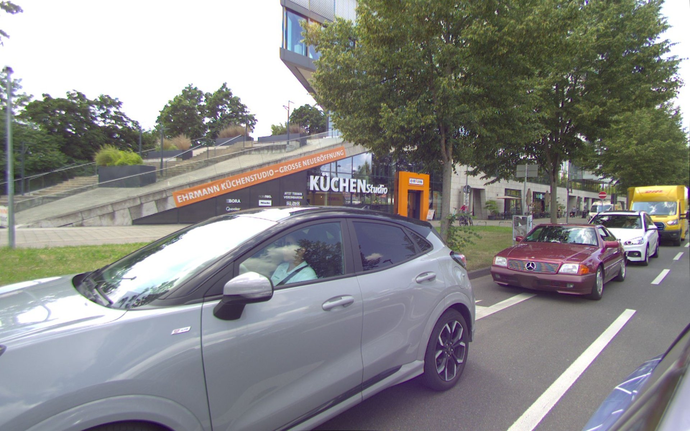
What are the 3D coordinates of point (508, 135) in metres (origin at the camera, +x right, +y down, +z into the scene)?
(5.32, -2.32, 11.27)

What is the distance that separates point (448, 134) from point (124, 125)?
45.8 metres

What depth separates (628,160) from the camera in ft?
110

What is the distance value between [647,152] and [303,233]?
34432mm

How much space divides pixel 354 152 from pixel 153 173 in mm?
13155

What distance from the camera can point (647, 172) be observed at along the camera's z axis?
93.5 feet

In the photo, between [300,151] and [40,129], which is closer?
[300,151]

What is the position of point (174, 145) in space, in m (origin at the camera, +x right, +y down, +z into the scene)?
(-12.68, -4.87, 27.35)

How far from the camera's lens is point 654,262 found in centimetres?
1101

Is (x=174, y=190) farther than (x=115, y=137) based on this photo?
No

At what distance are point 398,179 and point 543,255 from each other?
23559mm

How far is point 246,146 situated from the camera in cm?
2946

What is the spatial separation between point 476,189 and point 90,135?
43.2 meters

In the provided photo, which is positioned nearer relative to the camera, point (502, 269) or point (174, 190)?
point (502, 269)

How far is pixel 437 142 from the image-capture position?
385 inches

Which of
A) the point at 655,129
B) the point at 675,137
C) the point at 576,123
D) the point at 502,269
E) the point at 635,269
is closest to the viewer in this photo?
the point at 502,269

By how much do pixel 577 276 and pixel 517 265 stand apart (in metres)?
0.94

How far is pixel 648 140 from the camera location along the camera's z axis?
28.6 meters

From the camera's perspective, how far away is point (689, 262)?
10916 mm

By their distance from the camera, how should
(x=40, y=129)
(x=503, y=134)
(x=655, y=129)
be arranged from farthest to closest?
(x=40, y=129) > (x=655, y=129) > (x=503, y=134)

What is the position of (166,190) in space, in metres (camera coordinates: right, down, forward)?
(-8.86, -1.01, 18.22)

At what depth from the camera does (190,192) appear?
18939 millimetres

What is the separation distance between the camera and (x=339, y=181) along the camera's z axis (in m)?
25.4
